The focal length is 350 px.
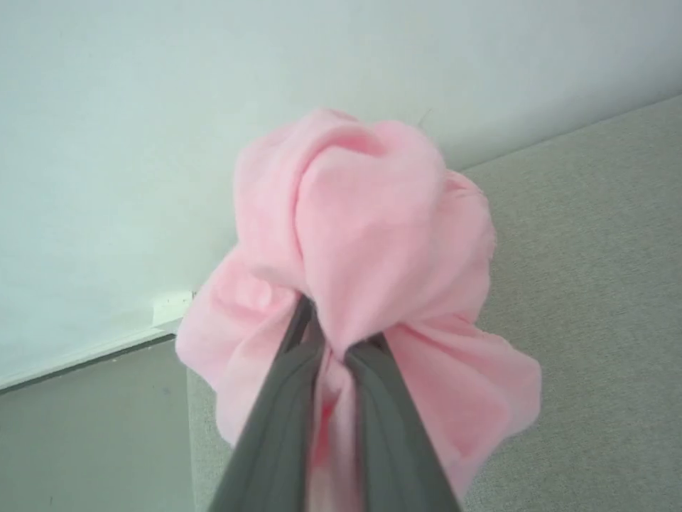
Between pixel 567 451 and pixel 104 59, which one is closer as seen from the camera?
pixel 567 451

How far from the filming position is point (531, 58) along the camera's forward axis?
35.2cm

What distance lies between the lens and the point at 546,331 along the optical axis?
0.927 feet

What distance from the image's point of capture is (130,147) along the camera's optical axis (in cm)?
37.9

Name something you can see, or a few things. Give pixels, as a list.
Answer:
- garment [377,241]

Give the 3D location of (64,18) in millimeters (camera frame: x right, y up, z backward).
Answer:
(-219, 188, -260)

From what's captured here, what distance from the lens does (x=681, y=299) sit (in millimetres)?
263

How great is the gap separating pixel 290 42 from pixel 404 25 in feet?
0.339

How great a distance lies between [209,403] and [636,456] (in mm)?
353

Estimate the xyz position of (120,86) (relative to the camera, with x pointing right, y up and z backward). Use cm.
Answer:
(-20.9, 16.0, -32.1)

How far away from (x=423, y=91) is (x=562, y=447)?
35.2 centimetres

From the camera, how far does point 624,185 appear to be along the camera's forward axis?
32.7cm

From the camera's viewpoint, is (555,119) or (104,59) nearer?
(104,59)

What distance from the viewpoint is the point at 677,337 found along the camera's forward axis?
0.826 ft

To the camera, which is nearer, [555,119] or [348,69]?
[348,69]

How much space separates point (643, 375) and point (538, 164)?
22.2cm

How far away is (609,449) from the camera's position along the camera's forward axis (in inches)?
9.29

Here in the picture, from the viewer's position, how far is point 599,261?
297 mm
